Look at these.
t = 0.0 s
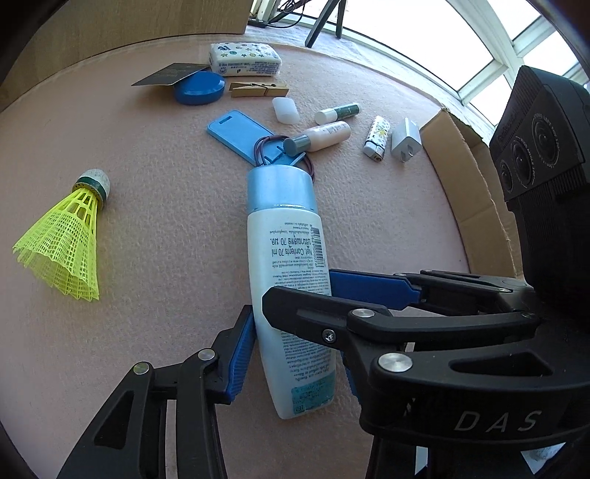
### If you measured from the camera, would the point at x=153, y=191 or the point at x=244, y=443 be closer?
The point at x=244, y=443

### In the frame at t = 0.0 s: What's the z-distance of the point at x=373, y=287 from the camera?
12.6 cm

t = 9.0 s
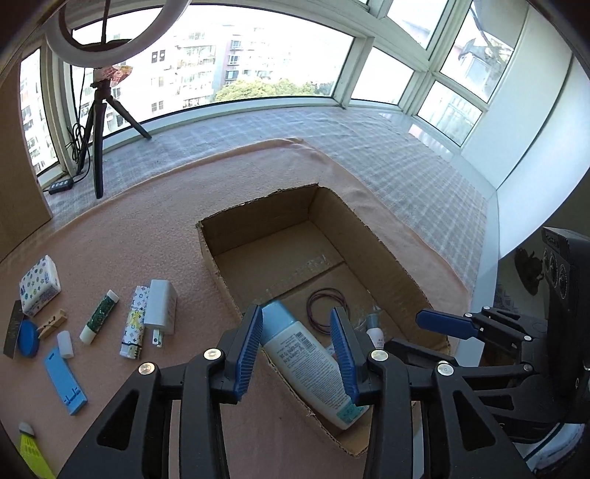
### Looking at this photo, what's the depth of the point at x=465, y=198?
61.1 cm

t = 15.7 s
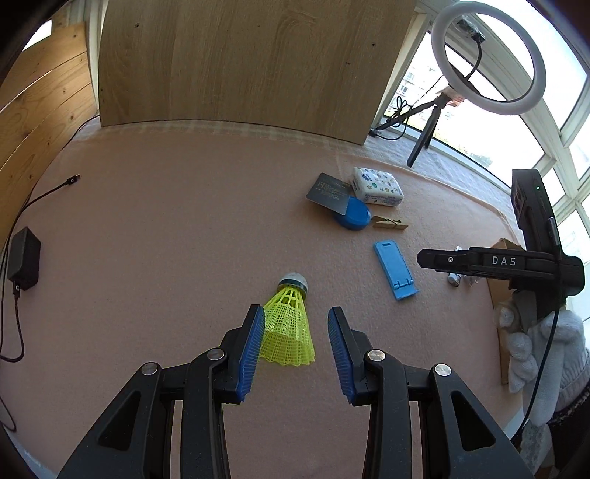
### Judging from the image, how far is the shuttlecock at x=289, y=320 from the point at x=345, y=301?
8.5 cm

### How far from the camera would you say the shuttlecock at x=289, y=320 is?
16.1 cm

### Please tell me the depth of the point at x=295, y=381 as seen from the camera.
17.5 cm

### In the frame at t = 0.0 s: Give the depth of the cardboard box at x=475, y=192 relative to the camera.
20.7 cm

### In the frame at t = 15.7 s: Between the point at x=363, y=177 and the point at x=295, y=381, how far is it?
26.5 cm

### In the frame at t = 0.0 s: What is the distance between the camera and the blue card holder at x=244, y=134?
16.6 cm

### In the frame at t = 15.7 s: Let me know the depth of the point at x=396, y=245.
27.8 cm

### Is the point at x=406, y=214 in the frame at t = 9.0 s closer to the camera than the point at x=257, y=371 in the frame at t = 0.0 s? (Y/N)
N

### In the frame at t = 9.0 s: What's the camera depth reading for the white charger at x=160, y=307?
17.8 cm

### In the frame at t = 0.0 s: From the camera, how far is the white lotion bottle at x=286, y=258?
11.7 cm

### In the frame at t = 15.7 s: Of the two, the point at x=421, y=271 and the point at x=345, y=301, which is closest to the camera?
The point at x=345, y=301

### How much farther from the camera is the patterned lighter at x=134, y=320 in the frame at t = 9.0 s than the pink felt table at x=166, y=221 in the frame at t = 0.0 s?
5.1 cm

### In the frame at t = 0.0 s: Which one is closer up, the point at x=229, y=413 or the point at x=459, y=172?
The point at x=229, y=413

